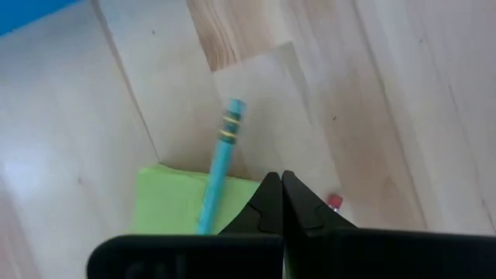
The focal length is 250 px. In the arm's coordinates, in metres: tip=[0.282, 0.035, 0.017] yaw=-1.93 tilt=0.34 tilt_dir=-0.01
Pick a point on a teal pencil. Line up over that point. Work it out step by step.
Teal pencil: at (221, 151)
Spot straight below the gripper: (273, 174)
Error right in the picture ≈ -0.026 m
Error up in the picture ≈ 0.013 m
Picture right, in the arm's axes = (cos(yaw), sin(yaw)) = (cos(-1.93), sin(-1.93)) = (-0.352, -0.936)
Picture up, in the arm's axes = (-sin(yaw), cos(yaw)) = (0.936, -0.352)
Move = error right × picture right + error up × picture up = -0.026 × (-0.352, -0.936) + 0.013 × (0.936, -0.352) = (0.021, 0.020) m
Target = tip + move = (0.282, 0.035) + (0.021, 0.020) = (0.303, 0.055) m
Distance to move = √(0.021² + 0.020²) = 0.029 m
Lined up to begin with (within 0.02 m)? 0.029 ≥ 0.02, so no
